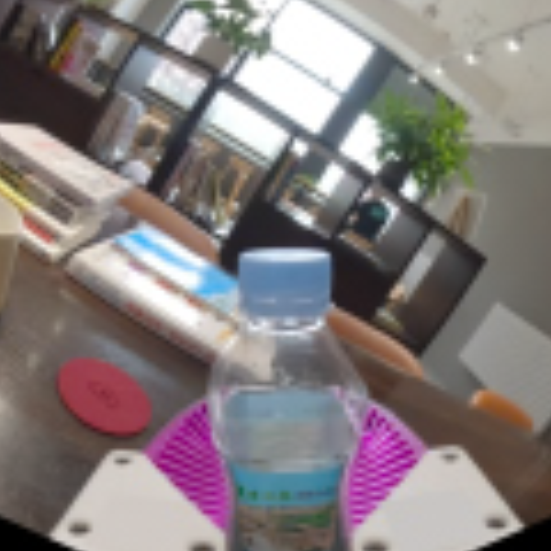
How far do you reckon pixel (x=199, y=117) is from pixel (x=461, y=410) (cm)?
around 135.6 centimetres
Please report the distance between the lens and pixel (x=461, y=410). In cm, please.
around 87.6 centimetres
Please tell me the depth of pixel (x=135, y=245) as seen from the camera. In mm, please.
around 567 millimetres
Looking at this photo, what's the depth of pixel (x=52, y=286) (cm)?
around 40.1 centimetres
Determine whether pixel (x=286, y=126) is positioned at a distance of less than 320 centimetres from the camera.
yes
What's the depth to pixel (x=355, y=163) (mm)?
around 1601 millimetres
